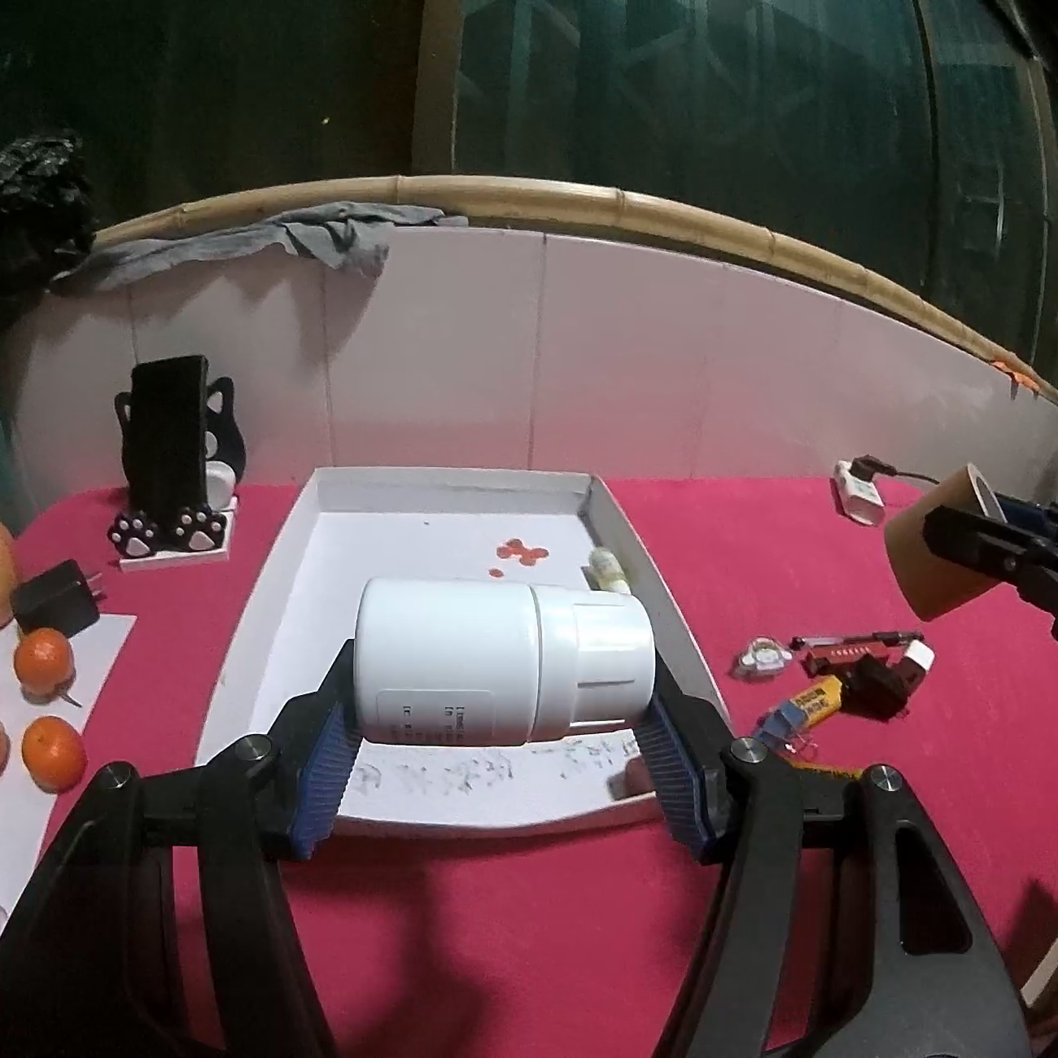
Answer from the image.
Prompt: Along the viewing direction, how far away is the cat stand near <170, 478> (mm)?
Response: 339 millimetres

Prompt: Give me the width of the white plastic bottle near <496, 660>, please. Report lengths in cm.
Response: 3.3 centimetres

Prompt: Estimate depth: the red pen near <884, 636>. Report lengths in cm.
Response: 30.3 centimetres

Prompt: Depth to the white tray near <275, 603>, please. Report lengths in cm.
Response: 29.9 centimetres

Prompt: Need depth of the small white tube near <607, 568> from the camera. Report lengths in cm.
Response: 35.1 centimetres

